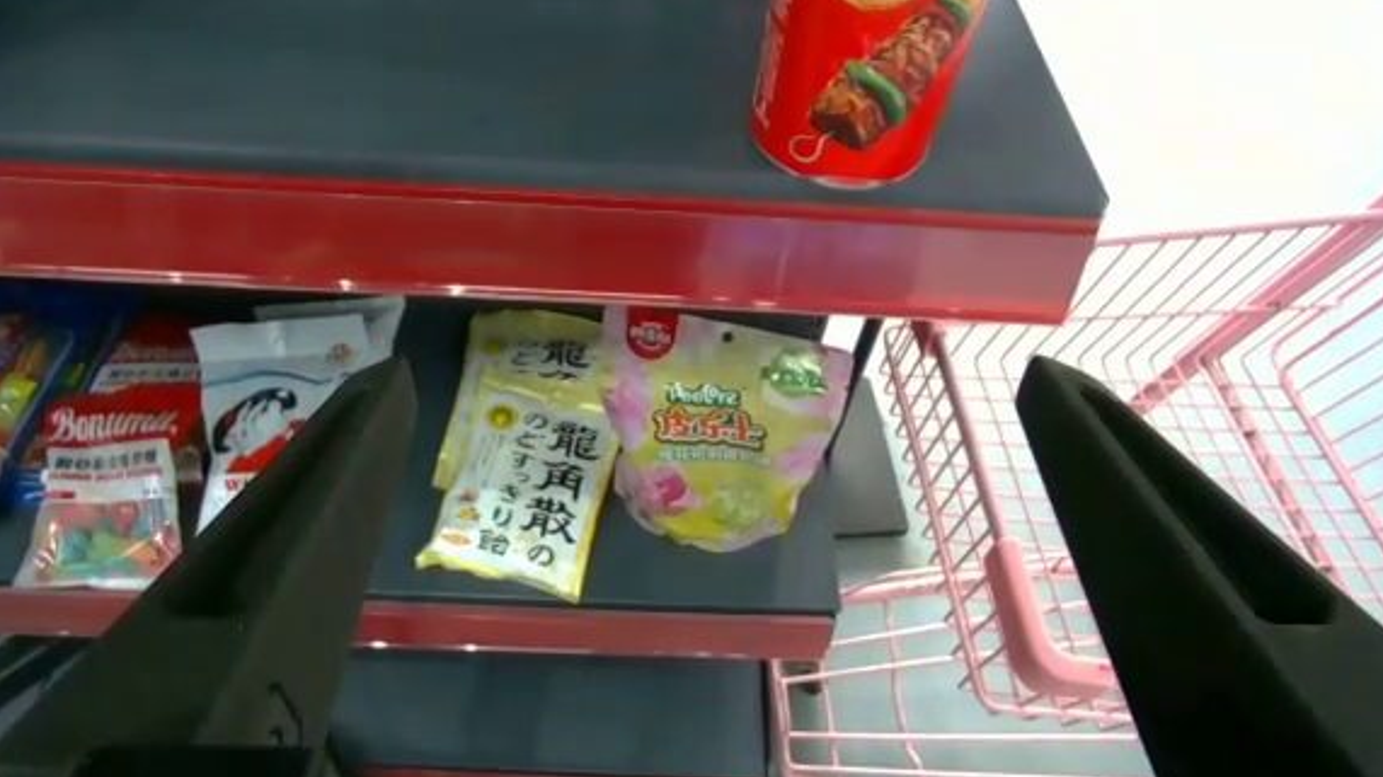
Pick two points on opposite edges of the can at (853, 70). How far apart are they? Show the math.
Actual size ~ 6.1 cm
Edges: (763, 55), (952, 88)
Size in pixels = sqrt((952 - 763)**2 + (88 - 55)**2) = 192 px
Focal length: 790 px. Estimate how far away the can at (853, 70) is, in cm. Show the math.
Depth = focal length * actual size / size in pixels = 790 * 6.1 / 192 = 25.1 cm
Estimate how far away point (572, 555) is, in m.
0.630
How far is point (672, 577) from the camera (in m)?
0.641
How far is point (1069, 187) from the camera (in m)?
0.280
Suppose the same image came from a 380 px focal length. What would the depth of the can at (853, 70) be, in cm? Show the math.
Depth = focal length * actual size / size in pixels = 380 * 6.1 / 192 = 12.1 cm
